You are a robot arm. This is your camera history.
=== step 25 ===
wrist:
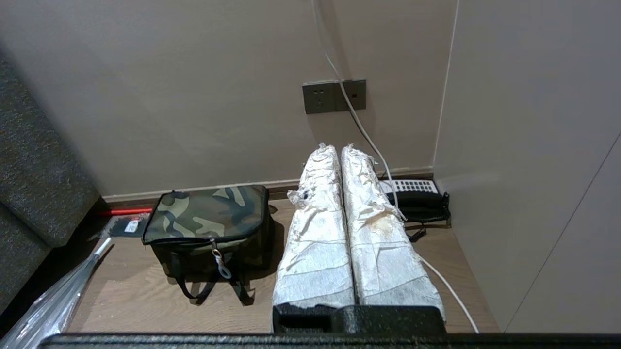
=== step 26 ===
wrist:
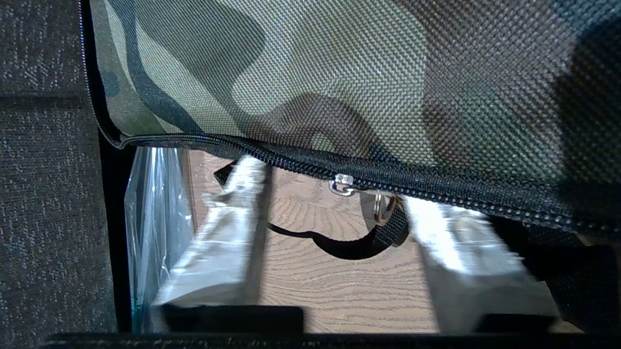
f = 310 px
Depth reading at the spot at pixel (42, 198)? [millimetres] 427
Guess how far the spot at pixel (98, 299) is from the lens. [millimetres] 491
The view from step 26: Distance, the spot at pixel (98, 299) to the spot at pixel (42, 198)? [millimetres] 179
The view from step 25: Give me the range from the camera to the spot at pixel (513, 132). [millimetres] 581
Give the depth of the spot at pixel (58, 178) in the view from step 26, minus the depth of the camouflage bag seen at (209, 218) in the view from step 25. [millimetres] -395
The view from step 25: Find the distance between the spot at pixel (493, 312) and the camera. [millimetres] 721
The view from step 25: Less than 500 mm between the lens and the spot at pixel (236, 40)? No
